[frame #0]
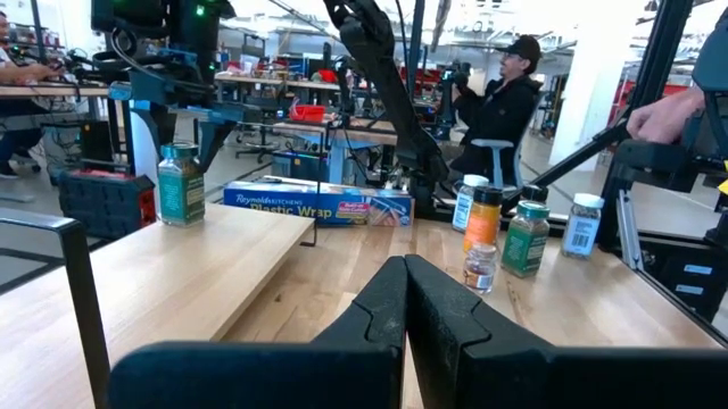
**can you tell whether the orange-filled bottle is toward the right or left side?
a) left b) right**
b) right

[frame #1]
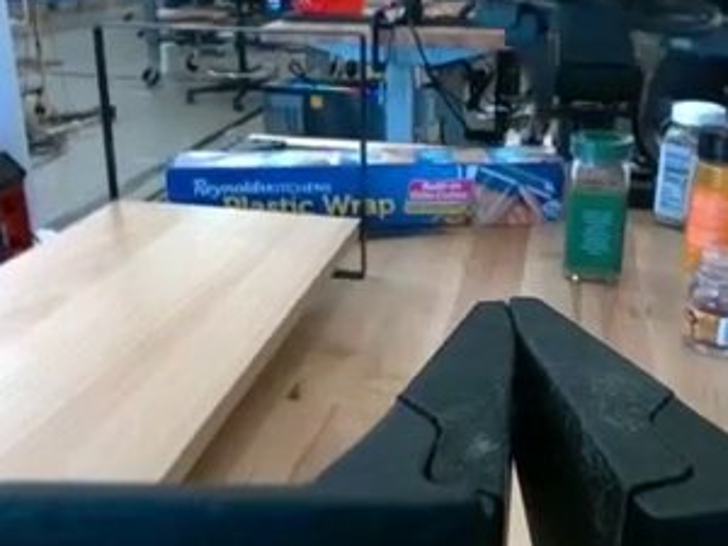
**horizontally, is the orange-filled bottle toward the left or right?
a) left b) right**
b) right

